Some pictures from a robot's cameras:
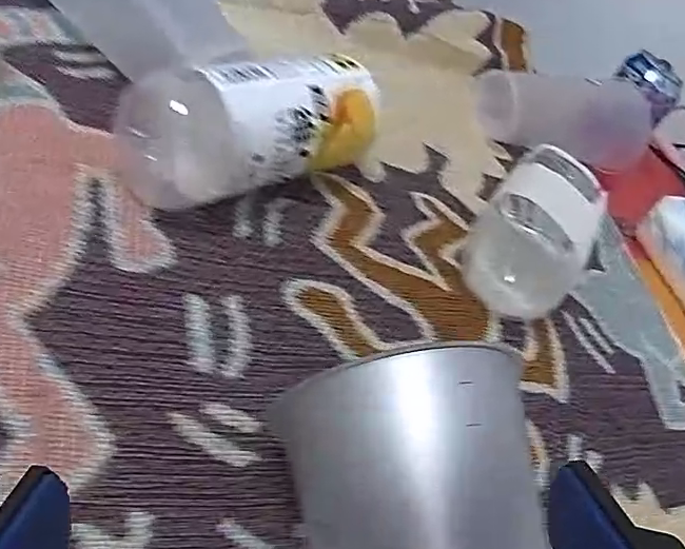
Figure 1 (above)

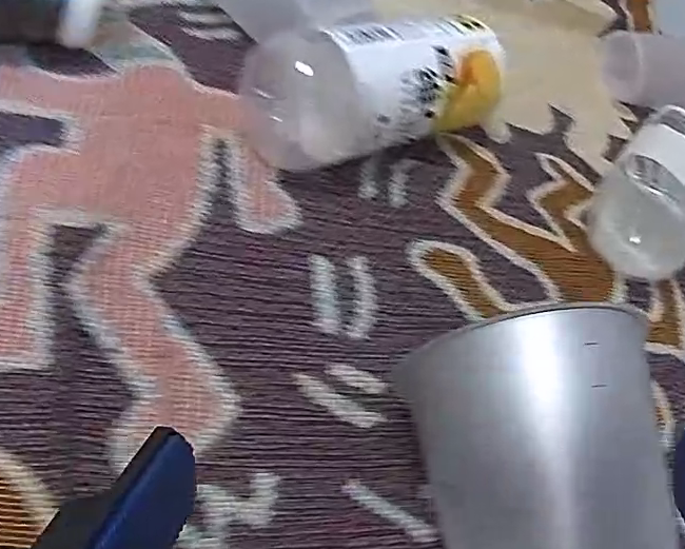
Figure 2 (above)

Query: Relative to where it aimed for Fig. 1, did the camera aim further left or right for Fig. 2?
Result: left
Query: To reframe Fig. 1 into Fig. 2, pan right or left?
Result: left
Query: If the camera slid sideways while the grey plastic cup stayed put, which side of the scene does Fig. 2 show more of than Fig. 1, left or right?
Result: left
